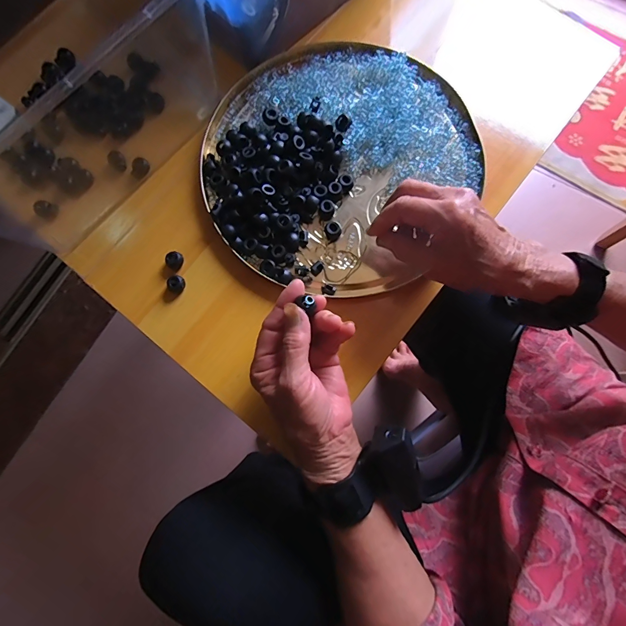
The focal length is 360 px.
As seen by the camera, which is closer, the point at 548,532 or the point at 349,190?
the point at 548,532

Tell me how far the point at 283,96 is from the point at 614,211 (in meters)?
0.948

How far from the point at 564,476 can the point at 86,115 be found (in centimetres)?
59.9

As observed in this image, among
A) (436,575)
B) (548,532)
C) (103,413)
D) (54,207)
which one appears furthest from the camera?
(103,413)

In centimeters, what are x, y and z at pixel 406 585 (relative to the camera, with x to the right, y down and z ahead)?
(7.7, 22.3, 29.1)

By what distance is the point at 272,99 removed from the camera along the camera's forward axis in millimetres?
398

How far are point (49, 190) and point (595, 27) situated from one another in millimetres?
1473

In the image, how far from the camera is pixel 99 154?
1.291 ft

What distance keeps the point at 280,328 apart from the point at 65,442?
36.39 inches

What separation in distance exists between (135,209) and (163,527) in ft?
1.073

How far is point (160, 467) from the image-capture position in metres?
0.967

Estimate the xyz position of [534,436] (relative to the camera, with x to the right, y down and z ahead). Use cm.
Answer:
(22.0, 12.3, 35.5)

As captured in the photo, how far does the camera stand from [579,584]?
250 millimetres

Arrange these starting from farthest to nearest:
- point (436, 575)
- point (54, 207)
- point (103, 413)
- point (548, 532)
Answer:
1. point (103, 413)
2. point (54, 207)
3. point (436, 575)
4. point (548, 532)

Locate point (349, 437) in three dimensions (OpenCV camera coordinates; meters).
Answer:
(0.030, 0.105, 0.300)

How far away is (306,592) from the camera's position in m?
0.325

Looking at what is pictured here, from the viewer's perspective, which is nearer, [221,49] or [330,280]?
[330,280]

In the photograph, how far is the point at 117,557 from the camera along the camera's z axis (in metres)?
0.934

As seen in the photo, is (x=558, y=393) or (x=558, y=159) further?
(x=558, y=159)

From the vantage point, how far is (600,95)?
98.9cm

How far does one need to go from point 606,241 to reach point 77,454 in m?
1.424

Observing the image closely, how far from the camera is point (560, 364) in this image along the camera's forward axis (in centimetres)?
40.0

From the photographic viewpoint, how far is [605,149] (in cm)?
95.5
